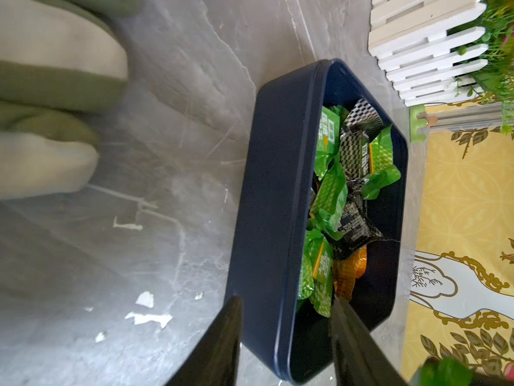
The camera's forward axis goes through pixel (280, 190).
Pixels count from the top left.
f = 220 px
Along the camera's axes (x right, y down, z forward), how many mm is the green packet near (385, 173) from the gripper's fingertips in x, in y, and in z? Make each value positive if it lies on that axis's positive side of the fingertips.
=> (100, -63, 115)
